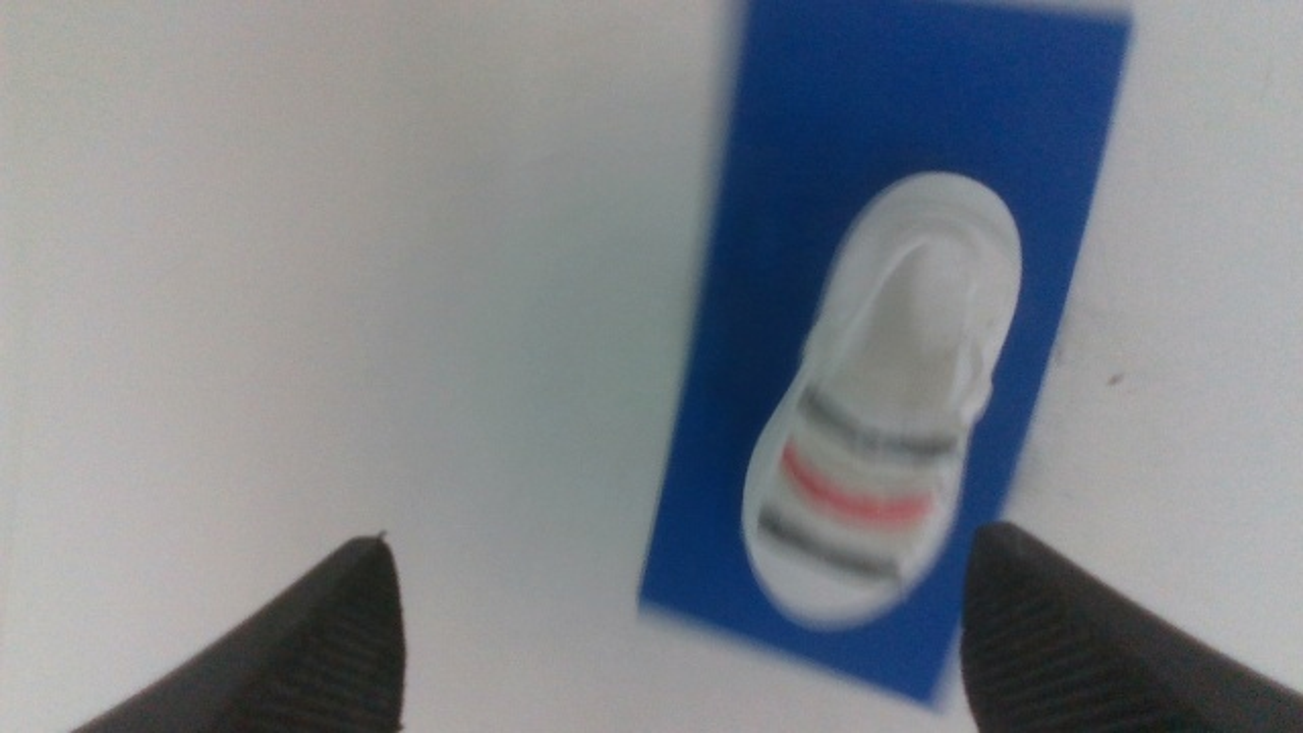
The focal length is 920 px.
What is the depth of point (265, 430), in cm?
32.8
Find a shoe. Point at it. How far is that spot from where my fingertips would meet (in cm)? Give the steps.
Where the fingertips would meet: pixel (690, 592), depth ≈ 11.9 cm
Shoe: pixel (835, 510), depth ≈ 25.5 cm
Ahead = object depth − fingertip depth = 25.5 − 11.9 = 13.6 cm
Right of the fingertips ≈ 4.4 cm
Down from the fingertips ≈ 1.0 cm
Straight-line distance = √(ahead² + right² + down²) = √(13.6² + 4.4² + 1.0²) = 14.3 cm
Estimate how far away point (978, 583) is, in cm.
11.4
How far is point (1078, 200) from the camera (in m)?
0.244
